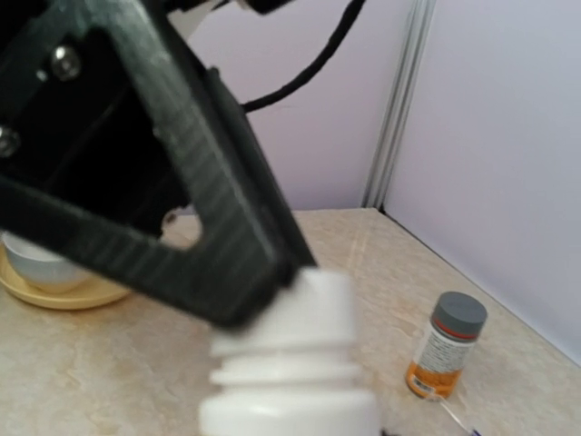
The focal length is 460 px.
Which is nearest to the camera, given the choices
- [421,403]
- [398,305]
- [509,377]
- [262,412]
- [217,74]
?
[262,412]

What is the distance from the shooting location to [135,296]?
52.3 centimetres

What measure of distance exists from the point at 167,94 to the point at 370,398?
0.06 meters

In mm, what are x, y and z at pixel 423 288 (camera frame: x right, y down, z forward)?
(203, 103, 664)

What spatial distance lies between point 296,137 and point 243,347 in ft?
2.53

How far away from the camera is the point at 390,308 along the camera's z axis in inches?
23.70

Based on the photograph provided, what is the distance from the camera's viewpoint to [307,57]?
2.504 ft

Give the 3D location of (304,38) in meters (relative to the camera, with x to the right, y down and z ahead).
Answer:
(0.031, -0.300, 0.745)

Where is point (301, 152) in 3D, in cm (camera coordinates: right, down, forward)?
(2.9, -12.1, 84.6)

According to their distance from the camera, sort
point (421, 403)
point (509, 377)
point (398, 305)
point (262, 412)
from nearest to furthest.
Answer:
point (262, 412)
point (421, 403)
point (509, 377)
point (398, 305)

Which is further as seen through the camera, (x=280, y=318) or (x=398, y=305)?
(x=398, y=305)

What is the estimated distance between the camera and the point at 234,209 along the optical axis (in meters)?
0.07

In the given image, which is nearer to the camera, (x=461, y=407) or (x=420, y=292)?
(x=461, y=407)

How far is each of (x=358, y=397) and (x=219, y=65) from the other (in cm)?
69.2

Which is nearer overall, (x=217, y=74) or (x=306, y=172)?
(x=217, y=74)

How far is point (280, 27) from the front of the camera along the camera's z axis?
71.6 cm

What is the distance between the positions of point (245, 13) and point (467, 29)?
1.240ft

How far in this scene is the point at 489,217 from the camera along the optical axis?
71.8 cm

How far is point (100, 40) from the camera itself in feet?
0.28

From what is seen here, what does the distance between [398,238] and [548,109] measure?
0.33m

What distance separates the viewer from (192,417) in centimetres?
38.5

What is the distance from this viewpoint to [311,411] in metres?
0.07

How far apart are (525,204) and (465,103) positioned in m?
0.21
